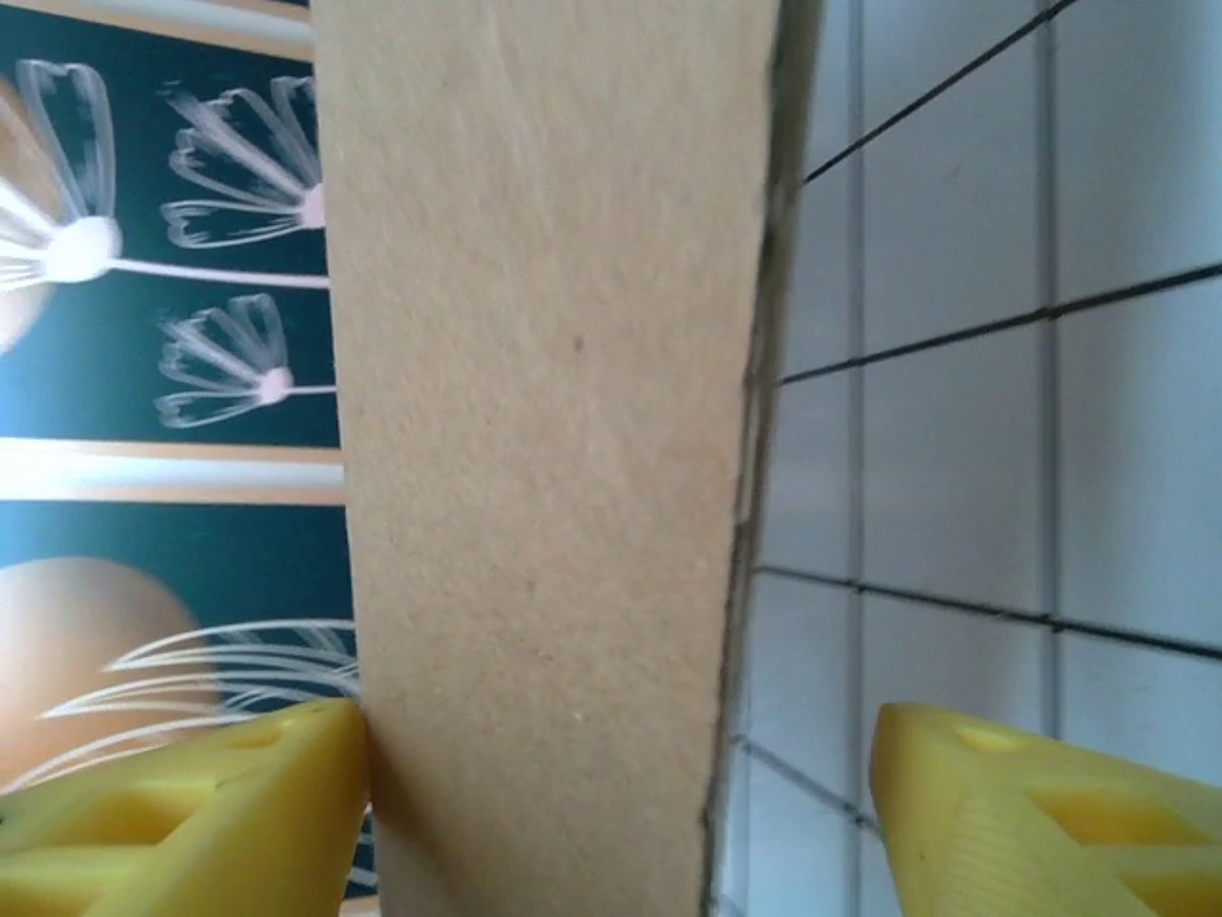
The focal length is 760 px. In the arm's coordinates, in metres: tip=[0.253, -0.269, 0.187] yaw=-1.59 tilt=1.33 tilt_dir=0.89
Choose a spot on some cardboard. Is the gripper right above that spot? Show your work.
Cardboard: pixel (554, 172)
Where the gripper would land: (618, 737)
Gap right in the picture ≈ 0.031 m (measured parallel to the ground, though from here the point appears left of the landing spot)
Gap up in the picture ≈ 0.056 m
Picture right, in the arm's axes = (cos(yaw), sin(yaw)) = (cos(-1.59), sin(-1.59)) = (-0.019, -1.000)
Picture up, in the arm's axes = (-sin(yaw), cos(yaw)) = (1.000, -0.019)
Move = gap right · picture right + gap up · picture up = 0.031 · (-0.019, -1.000) + 0.056 · (1.000, -0.019) = (0.055, -0.032) m
New position = tip + move = (0.253, -0.269) + (0.055, -0.032) = (0.308, -0.301) m
Distance to move = √(0.055² + (-0.032)²) = 0.064 m
Lined up (within 0.02 m)? 0.064 ≥ 0.02, so no
